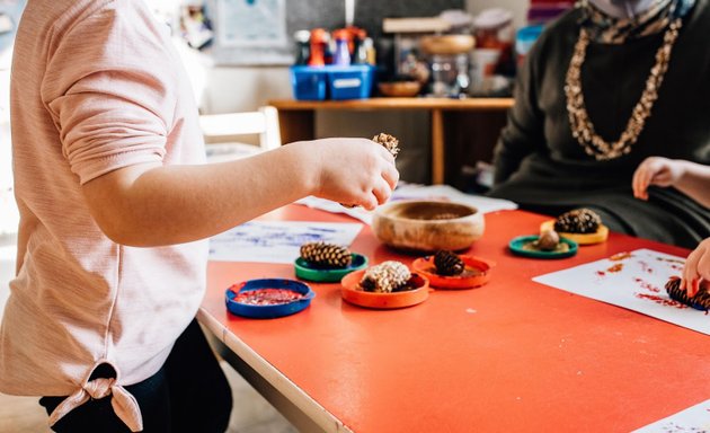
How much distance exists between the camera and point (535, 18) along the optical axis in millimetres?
2469

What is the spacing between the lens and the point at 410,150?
9.35ft

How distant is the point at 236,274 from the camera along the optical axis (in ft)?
3.36

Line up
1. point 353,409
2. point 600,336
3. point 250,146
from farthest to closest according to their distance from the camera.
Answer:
point 250,146 → point 600,336 → point 353,409

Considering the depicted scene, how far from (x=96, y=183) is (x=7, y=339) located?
0.33 m

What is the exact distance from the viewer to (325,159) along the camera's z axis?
2.28 ft

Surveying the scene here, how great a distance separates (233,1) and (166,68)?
76.6 inches

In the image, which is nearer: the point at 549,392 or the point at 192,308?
the point at 549,392

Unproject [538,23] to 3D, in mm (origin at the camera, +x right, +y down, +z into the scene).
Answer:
(635, -671, 2461)

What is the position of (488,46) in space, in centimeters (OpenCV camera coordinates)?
(50, -64, 267)

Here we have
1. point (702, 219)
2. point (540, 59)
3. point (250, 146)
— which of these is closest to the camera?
point (702, 219)

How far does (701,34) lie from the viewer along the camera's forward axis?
1544mm

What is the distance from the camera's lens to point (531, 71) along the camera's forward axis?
193cm

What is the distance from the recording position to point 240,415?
1.50m

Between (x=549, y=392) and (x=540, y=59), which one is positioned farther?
(x=540, y=59)

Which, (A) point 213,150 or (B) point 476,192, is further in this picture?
(B) point 476,192

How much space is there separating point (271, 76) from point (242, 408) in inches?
59.6

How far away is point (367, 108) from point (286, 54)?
1.45 ft

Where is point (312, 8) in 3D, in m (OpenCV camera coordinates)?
(-0.16, -0.80, 2.71)

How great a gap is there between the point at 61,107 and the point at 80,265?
189 mm

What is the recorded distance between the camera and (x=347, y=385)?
2.14 ft

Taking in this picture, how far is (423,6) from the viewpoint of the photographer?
2.89m

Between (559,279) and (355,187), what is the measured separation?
400 millimetres
